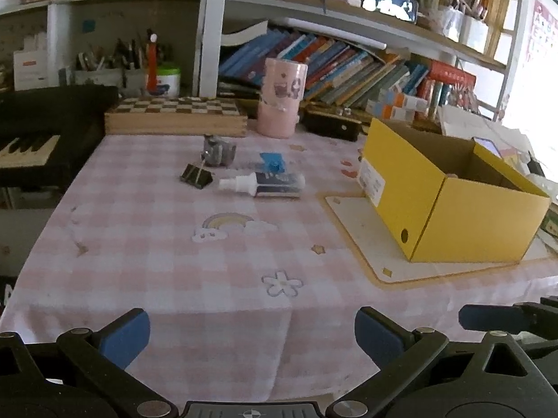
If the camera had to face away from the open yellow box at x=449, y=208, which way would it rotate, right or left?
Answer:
left
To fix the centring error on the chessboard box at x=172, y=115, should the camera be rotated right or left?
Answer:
left
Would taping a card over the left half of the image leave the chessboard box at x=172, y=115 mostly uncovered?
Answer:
no
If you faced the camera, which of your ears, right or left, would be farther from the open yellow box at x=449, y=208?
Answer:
right
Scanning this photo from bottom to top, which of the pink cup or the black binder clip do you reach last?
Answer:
the pink cup
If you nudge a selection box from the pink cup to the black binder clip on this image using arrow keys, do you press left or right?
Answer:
left
